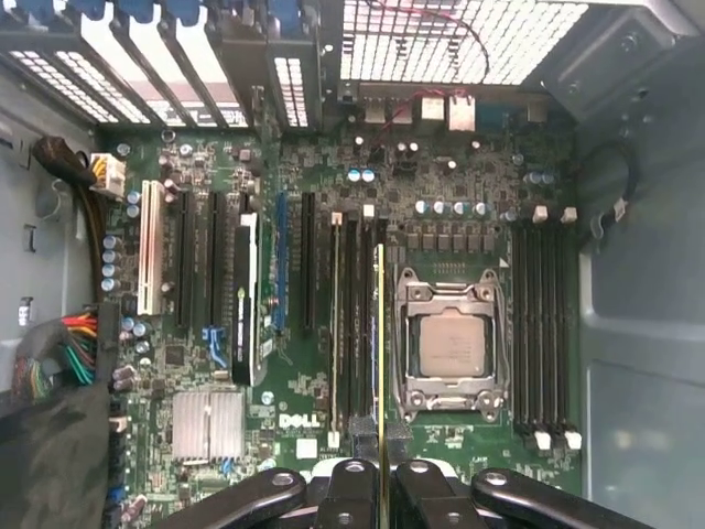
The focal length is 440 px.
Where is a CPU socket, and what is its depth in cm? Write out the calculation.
Pixel: (448, 366)
Opposite edges: (449, 411), (451, 283)
Size in the image = √((451 − 449)² + (411 − 283)²) = 128 px
True size ≈ 8.4 cm
Depth = focal length × true size ÷ size in the image = 440 × 8.4 ÷ 128 = 28.9 cm
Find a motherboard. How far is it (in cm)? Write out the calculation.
Pixel: (350, 285)
Opposite edges: (122, 329), (575, 318)
Size in the image = √((575 − 122)² + (329 − 318)²) = 453 px
True size ≈ 30.1 cm
Depth = focal length × true size ÷ size in the image = 440 × 30.1 ÷ 453 = 29.2 cm
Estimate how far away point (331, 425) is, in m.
0.276
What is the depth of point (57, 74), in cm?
21.9
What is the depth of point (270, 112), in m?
0.240
